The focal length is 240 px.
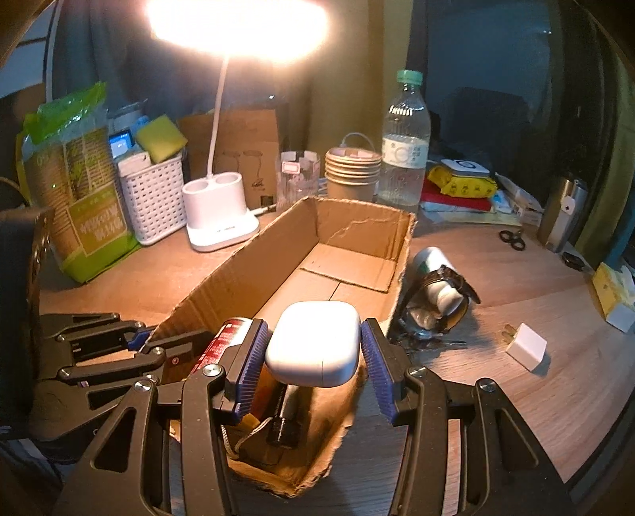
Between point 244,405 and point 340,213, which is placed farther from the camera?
point 340,213

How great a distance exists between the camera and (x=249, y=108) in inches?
11.23

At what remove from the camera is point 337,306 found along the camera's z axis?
122 mm

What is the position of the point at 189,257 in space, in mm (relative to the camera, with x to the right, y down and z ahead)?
(-169, -4, 301)

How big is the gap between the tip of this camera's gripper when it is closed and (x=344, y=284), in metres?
0.134

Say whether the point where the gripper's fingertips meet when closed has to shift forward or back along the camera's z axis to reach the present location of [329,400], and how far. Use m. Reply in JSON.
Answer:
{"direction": "forward", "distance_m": 0.032}

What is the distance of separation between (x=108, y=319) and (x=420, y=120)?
0.371 m

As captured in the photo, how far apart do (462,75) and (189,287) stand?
0.742 m

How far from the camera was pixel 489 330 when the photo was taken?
0.681 ft

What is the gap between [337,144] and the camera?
43.3 cm

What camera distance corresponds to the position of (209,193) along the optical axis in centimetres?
30.8

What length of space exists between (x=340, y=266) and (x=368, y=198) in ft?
0.345

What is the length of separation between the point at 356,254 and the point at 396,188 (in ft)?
0.342

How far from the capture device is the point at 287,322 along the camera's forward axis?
0.114m

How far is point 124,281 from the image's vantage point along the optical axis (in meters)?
0.255

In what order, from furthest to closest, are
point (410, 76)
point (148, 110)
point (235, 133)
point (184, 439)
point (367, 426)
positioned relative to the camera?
point (148, 110)
point (235, 133)
point (410, 76)
point (367, 426)
point (184, 439)

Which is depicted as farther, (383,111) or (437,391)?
(383,111)

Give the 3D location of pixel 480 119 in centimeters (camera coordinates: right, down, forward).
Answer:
(46.1, -38.9, 47.8)

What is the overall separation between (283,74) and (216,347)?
440 mm

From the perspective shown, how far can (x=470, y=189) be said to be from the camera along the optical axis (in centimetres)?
37.9

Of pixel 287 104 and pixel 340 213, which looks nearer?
pixel 340 213

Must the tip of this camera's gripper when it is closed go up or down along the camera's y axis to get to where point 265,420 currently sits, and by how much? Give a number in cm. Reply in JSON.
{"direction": "down", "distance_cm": 6.6}

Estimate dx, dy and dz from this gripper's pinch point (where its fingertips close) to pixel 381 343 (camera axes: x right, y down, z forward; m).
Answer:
(0.027, -0.001, -0.034)

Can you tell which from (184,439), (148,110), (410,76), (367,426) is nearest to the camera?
(184,439)

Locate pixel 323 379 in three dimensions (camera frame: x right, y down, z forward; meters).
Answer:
(0.004, 0.052, 0.098)

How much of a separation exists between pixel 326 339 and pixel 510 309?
0.267 meters

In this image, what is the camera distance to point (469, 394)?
64 millimetres
